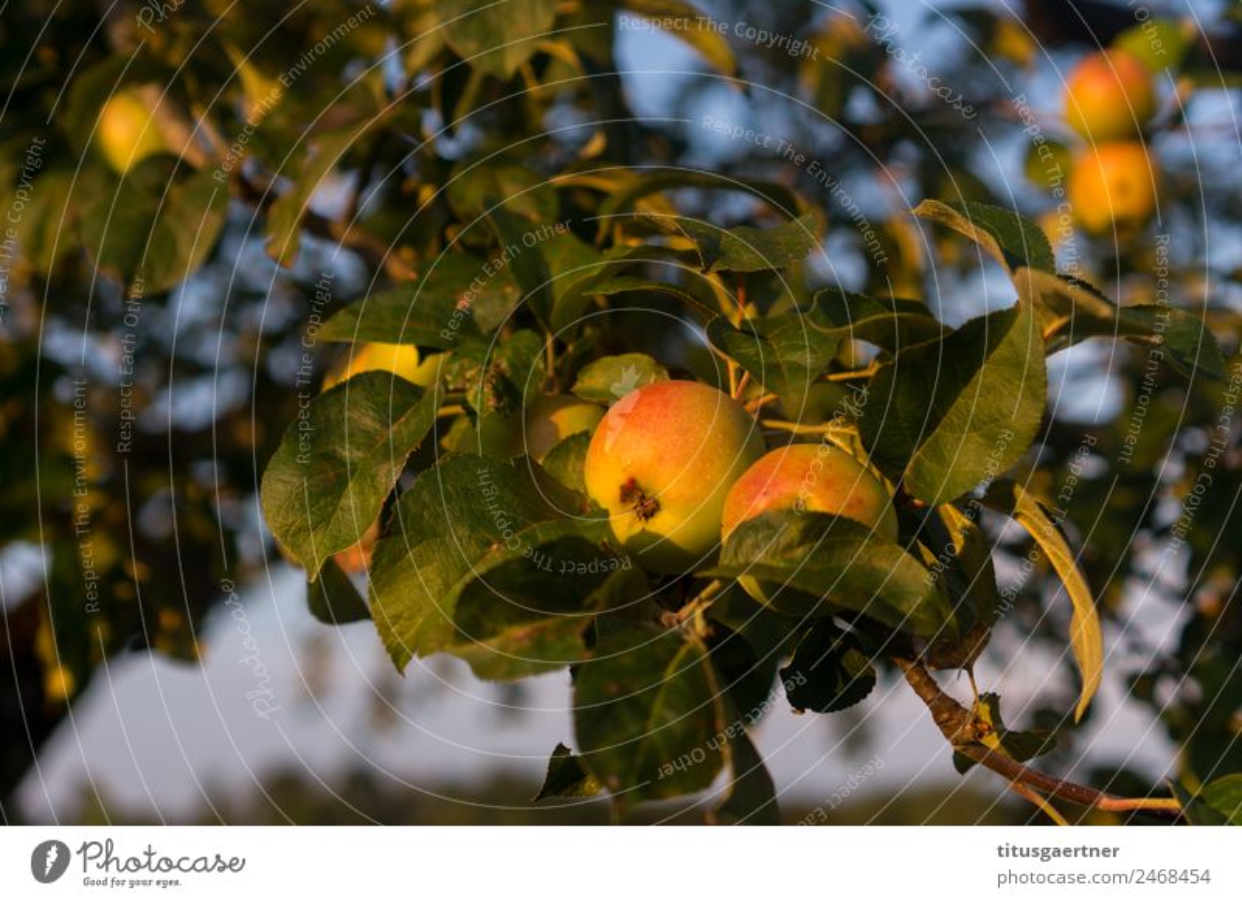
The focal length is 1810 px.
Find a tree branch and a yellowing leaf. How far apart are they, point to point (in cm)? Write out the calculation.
Tree branch: at (1002, 761), depth ≈ 64.0 cm
Yellowing leaf: at (1068, 576), depth ≈ 64.2 cm
Gap across the image ≈ 7.0 cm
Depth gap = 64.2 − 64.0 = 0.2 cm
Straight-line distance = √(gap across the image² + depth gap²) = √(7.0² + 0.2²) = 7.0 cm
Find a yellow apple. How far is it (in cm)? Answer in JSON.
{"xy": [669, 469], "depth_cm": 63.2}
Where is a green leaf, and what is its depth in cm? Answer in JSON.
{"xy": [837, 570], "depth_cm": 59.2}
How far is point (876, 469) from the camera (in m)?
0.65
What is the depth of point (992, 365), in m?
0.64
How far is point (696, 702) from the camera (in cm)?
59.2
